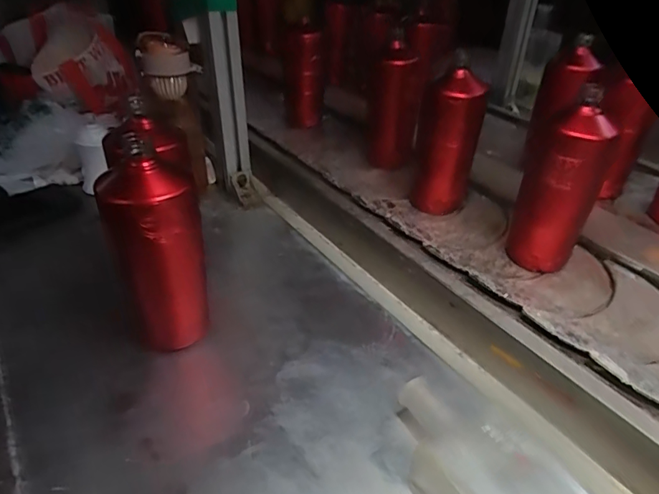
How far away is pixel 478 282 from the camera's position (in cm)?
55.1

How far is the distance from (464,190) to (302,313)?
1.031ft

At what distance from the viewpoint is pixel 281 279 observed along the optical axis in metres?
0.592

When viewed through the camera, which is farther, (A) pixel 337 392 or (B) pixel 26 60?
(B) pixel 26 60

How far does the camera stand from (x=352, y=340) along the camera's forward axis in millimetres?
509

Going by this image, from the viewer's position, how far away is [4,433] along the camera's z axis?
0.392 meters

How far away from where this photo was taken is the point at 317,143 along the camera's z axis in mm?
865

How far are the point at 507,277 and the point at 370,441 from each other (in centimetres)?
26.8

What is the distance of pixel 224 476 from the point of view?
373mm

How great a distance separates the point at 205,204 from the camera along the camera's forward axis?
723 mm

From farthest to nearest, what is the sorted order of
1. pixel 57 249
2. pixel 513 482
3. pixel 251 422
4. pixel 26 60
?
pixel 26 60 → pixel 57 249 → pixel 251 422 → pixel 513 482

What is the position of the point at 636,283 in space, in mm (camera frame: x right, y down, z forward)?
(372, 44, 561)

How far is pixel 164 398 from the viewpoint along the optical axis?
43.7 cm

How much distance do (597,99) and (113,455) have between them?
57.9 centimetres

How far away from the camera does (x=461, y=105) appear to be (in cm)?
59.7

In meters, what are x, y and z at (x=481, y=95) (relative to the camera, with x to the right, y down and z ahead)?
(0.192, -0.192, 0.589)

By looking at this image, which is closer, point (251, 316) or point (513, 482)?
point (513, 482)

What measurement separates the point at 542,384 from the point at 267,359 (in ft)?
0.914

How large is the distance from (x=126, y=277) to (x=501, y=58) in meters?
0.987

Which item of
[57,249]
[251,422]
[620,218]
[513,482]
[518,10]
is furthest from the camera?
[518,10]

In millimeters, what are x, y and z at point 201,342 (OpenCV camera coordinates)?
(-136, 101, 491)

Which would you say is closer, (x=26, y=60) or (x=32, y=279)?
(x=32, y=279)

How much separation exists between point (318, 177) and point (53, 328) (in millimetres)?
431
